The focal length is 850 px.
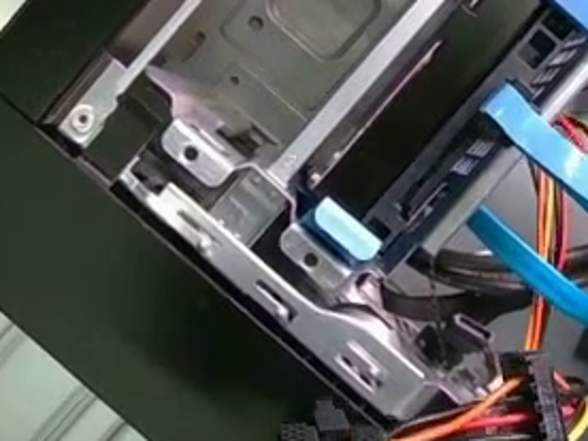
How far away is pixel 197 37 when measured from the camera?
338 millimetres

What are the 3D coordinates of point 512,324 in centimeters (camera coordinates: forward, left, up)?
(34.4, -8.7, -4.1)

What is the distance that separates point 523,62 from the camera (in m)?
0.191

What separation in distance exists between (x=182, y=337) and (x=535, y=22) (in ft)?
0.345

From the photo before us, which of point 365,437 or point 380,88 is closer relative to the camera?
point 365,437

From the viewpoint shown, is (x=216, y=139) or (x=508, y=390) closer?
(x=508, y=390)

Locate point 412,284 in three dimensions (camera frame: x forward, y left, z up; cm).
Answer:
(29.1, -4.0, -2.1)

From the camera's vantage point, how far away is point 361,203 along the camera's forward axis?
0.196 meters

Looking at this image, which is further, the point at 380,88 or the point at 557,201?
the point at 557,201

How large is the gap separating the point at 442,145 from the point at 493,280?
95 mm

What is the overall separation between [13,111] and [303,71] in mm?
181

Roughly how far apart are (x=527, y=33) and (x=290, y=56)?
16.1 centimetres

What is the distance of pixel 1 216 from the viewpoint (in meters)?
0.177

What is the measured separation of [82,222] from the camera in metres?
0.177

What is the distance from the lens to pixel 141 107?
17.7cm

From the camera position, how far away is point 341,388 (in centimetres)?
18.7

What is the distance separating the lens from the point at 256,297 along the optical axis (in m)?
0.183
